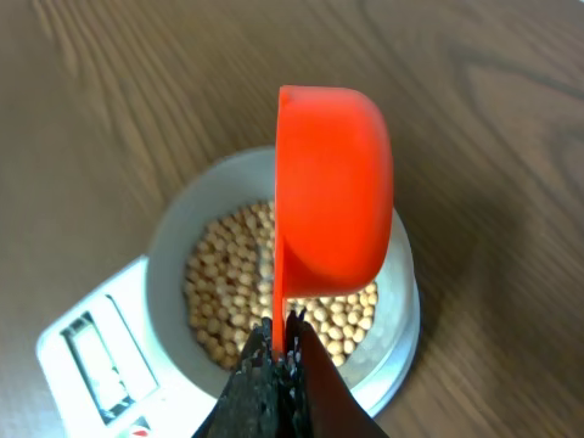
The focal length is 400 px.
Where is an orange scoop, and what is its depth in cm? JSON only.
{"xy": [332, 147], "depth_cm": 9.7}
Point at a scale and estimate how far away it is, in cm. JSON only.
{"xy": [124, 396], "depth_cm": 22.8}
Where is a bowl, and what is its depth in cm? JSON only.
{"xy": [235, 184], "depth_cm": 20.4}
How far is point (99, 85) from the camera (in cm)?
34.2
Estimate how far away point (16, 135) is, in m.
0.336
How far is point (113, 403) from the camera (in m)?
0.228
